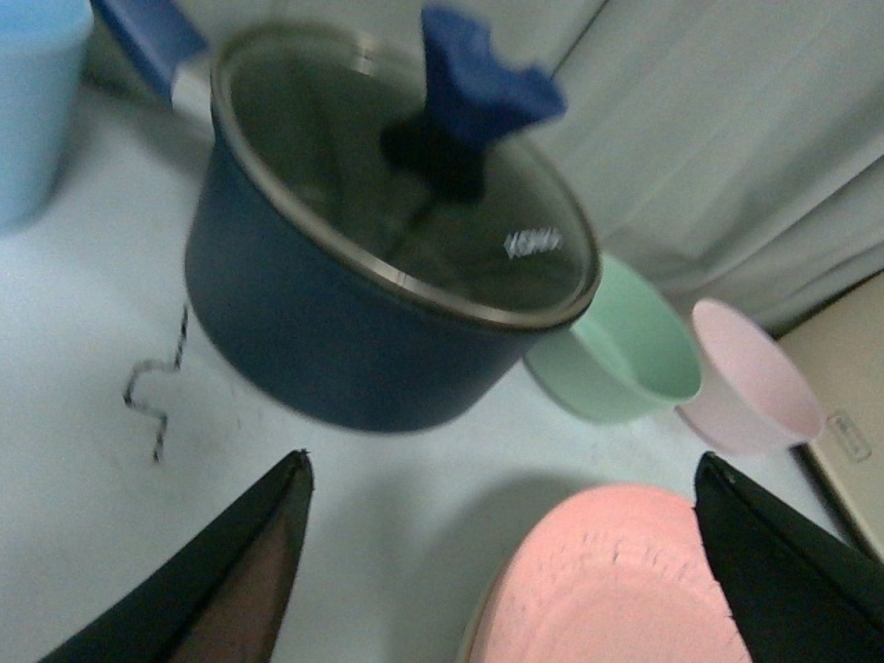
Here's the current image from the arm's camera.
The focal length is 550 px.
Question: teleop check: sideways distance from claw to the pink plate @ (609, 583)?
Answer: right: 6.2 cm

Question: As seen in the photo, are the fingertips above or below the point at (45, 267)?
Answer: below

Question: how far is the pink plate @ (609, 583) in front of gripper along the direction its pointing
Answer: ~7.1 cm

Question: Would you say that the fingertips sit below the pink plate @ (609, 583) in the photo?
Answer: no

